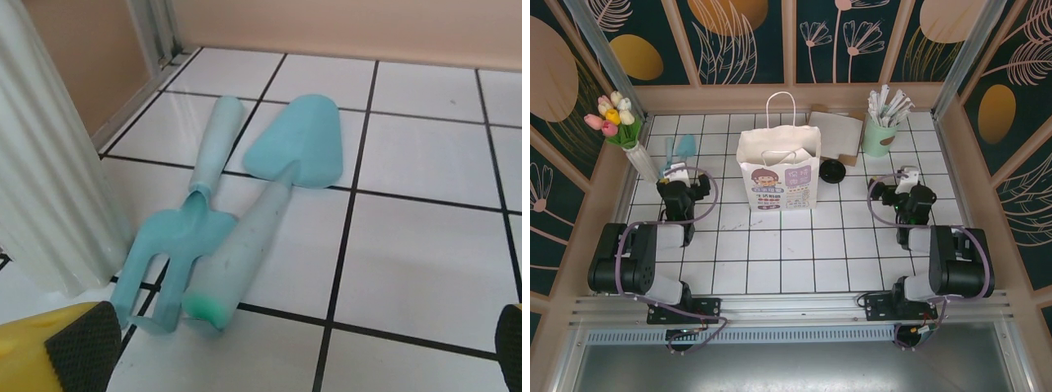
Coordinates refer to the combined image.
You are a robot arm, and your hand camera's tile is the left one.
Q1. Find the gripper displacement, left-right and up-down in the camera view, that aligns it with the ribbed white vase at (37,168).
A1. left by 11.1 cm, up by 0.5 cm

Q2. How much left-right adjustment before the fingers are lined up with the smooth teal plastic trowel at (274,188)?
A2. left by 2.0 cm

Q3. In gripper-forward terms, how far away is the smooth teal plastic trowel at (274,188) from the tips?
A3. 15.8 cm

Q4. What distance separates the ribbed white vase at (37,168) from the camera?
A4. 16.0 cm

